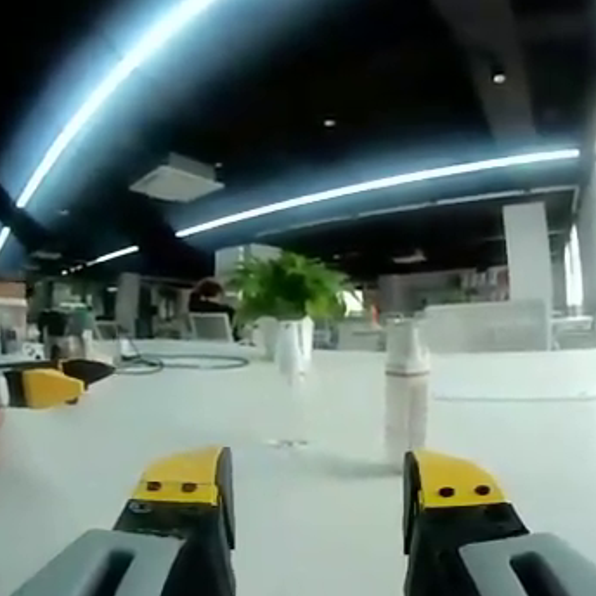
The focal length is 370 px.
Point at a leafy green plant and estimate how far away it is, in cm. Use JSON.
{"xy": [291, 285], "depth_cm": 96.5}
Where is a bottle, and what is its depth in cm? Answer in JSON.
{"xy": [408, 354], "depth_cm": 26.5}
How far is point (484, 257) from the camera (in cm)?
523.2
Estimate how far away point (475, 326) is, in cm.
117.8
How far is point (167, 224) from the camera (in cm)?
508.1
